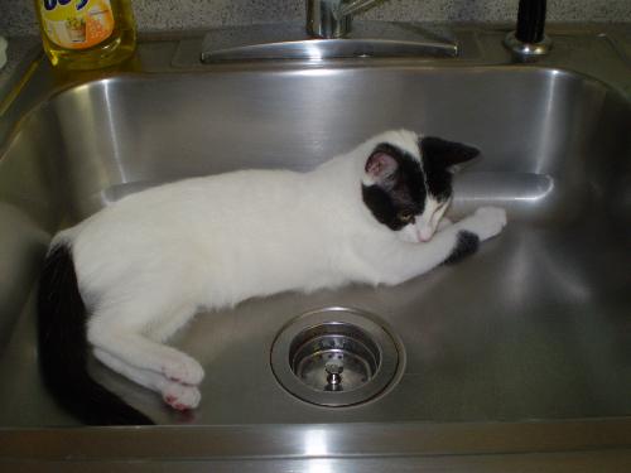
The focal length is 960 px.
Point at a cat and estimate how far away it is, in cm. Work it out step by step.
Pixel: (239, 259)
Edges: (42, 334), (477, 153)
Size in pixels = √((477 − 42)² + (334 − 153)²) = 471 px
True size ≈ 42.1 cm
Distance from the camera = focal length × true size ÷ size in pixels = 960 × 42.1 ÷ 471 = 85.8 cm
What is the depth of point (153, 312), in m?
0.814
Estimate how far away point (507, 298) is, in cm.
86.6
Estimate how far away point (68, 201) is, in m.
0.903
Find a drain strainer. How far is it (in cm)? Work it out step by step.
Pixel: (335, 357)
Edges: (271, 357), (398, 357)
Size in pixels = 398 − 271 = 127 px
True size ≈ 11.0 cm
Distance from the camera = focal length × true size ÷ size in pixels = 960 × 11.0 ÷ 127 = 83.1 cm
